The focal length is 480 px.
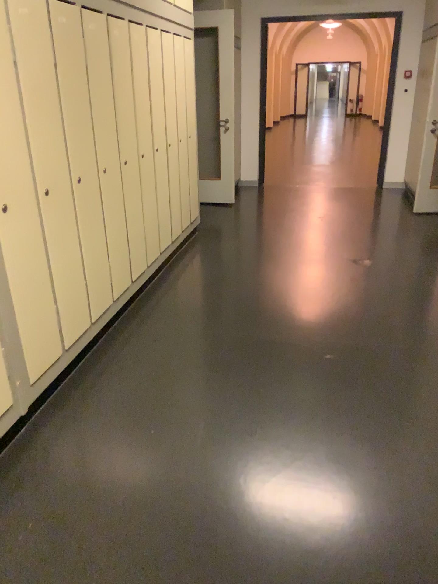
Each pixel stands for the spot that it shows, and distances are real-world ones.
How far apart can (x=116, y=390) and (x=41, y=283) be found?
657 mm

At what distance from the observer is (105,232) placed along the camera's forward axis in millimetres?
2803

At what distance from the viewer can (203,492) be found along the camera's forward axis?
1.79 metres

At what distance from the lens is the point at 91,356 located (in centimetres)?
271

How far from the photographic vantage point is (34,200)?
6.73 feet

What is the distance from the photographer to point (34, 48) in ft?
6.57

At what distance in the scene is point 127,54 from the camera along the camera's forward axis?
291 cm

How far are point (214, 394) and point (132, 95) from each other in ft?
6.30

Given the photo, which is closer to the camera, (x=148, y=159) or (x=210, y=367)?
(x=210, y=367)

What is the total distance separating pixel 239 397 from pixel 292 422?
303 millimetres

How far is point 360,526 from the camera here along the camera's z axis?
5.39 feet

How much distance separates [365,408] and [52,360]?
4.90 feet

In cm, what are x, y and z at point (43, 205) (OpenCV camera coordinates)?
(-77, -35, 212)

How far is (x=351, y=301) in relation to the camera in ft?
11.0

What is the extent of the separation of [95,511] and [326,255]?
305 centimetres

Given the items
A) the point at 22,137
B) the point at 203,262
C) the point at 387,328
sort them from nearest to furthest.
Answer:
the point at 22,137
the point at 387,328
the point at 203,262

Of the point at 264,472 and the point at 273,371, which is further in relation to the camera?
the point at 273,371

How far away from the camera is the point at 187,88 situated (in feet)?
14.2

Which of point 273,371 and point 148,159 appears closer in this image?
point 273,371

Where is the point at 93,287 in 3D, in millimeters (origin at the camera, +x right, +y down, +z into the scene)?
(-698, 10, 2709)

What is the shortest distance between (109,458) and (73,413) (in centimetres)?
38

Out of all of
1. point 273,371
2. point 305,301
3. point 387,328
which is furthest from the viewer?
point 305,301

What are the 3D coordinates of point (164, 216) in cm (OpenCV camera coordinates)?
(-43, -55, 384)
